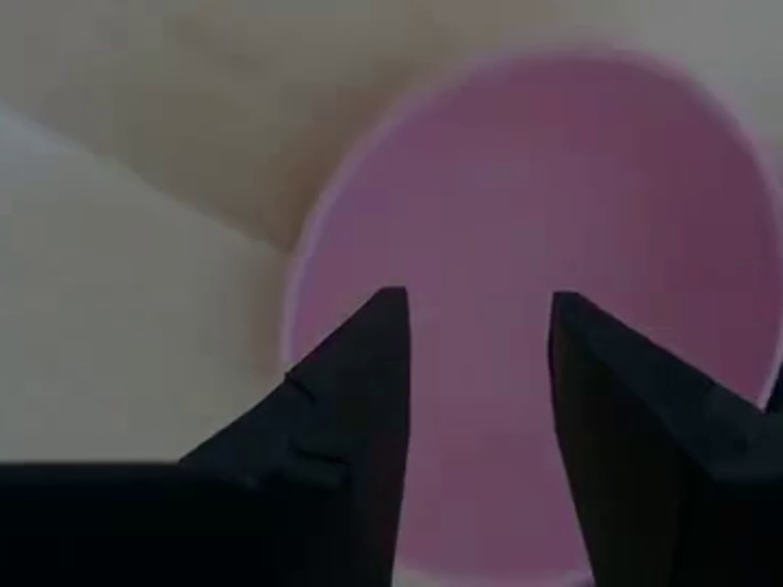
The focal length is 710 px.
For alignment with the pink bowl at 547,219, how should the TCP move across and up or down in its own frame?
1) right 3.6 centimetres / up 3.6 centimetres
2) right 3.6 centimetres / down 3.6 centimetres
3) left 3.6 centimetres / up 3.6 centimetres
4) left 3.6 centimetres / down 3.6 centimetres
2)
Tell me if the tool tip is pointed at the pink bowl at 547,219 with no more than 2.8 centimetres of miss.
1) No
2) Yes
1)
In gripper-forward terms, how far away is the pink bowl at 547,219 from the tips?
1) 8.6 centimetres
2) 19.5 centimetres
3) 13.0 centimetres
3)
